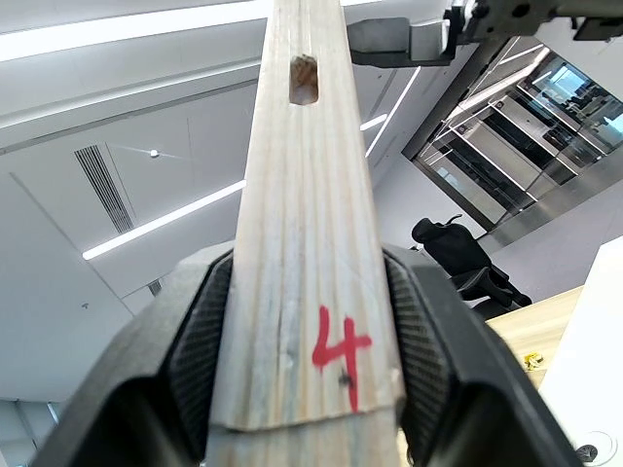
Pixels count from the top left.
Tell which is farther away: pixel (603, 256) or the wooden bar near (304, 194).
pixel (603, 256)
Tell which is farther away: pixel (346, 408) or pixel (527, 321).
pixel (527, 321)
Can you measure pixel (603, 256) to the wooden bar near (304, 194), in millimetres? Digits only.
1007
